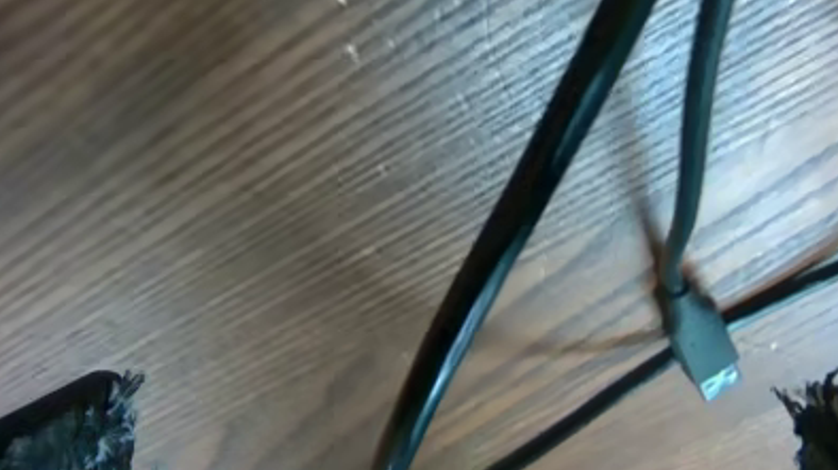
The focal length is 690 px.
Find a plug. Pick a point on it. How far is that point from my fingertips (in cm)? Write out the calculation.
Where the fingertips would meet: pixel (470, 416), depth ≈ 9.5 cm
Plug: pixel (694, 322), depth ≈ 17.6 cm
Ahead = object depth - fingertip depth = 17.6 - 9.5 = 8.1 cm
Right of the fingertips ≈ 5.6 cm
Down from the fingertips ≈ 0.5 cm
Straight-line distance = √(ahead² + right² + down²) = √(8.1² + 5.6² + 0.5²) = 9.9 cm
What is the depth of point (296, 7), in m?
0.11
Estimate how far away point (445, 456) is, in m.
0.22
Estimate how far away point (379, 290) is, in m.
0.16
